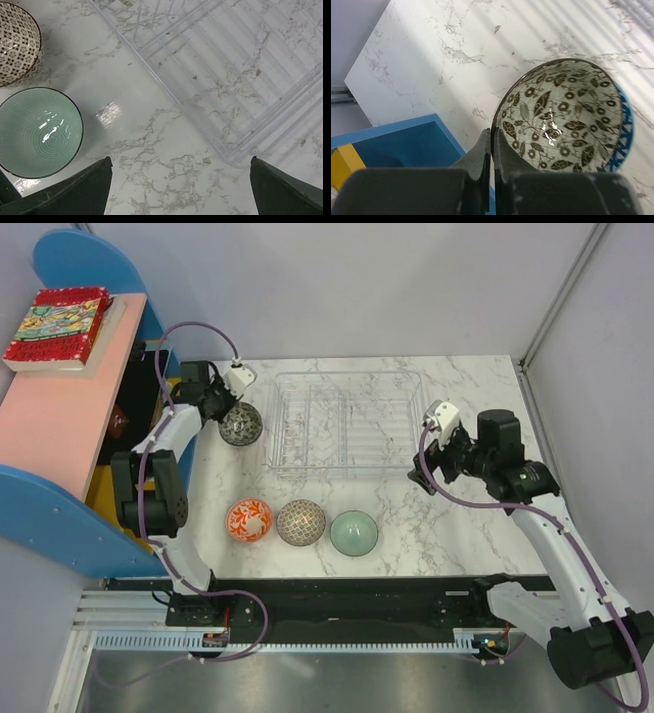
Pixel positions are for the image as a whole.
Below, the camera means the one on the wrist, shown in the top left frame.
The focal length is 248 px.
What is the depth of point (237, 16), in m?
0.401
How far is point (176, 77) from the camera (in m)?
0.378
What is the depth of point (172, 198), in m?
0.351
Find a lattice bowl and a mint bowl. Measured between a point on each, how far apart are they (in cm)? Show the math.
Lattice bowl: at (6, 43), depth: about 35.5 cm
Mint bowl: at (36, 132), depth: about 33.2 cm
Difference in the image plane: about 14.1 cm
Depth difference = 35.5 - 33.2 = 2.3 cm
Straight-line distance = sqrt(difference in the image plane^2 + depth difference^2) = sqrt(14.1^2 + 2.3^2) = 14.3 cm
